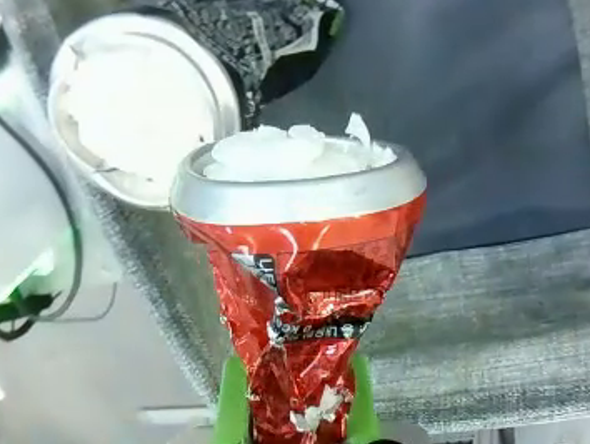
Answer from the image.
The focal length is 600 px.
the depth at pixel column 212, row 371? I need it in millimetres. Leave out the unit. 276
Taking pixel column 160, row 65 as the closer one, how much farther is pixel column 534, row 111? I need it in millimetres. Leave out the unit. 100
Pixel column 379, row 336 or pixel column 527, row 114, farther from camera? pixel column 379, row 336
